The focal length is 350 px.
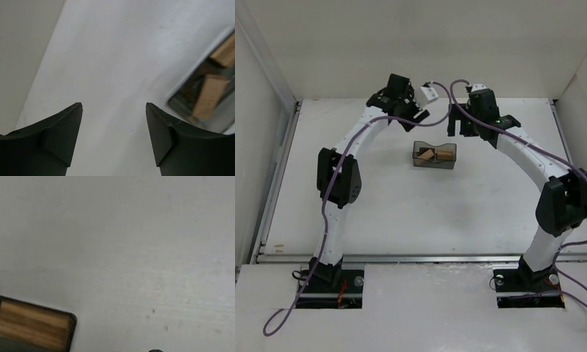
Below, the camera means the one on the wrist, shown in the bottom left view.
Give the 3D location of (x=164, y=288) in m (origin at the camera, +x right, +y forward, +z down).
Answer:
(0.041, 0.319, 0.023)

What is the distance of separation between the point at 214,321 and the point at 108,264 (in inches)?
4.12

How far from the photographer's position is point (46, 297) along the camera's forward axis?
31.5 cm

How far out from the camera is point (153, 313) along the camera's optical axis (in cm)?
31.6

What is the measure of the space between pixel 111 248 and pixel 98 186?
0.058 meters

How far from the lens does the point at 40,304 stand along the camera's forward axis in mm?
313

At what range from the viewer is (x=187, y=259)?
32.3 cm

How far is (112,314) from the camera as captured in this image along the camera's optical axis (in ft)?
1.032

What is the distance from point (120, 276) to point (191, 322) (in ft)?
0.243

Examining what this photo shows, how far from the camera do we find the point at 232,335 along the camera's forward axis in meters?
0.315

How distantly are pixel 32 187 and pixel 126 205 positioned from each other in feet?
0.288

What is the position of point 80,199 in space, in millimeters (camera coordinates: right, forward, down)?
(-34, 328, -59)

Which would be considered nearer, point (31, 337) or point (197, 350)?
point (31, 337)

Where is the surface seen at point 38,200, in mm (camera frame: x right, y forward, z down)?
(-74, 327, -59)

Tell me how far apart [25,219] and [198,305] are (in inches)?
6.86

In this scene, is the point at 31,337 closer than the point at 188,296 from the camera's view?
Yes

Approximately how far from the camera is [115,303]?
31.6cm

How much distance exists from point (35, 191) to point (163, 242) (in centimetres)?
12.6

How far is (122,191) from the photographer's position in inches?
12.99

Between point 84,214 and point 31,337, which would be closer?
point 31,337

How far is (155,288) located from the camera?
31.9 centimetres
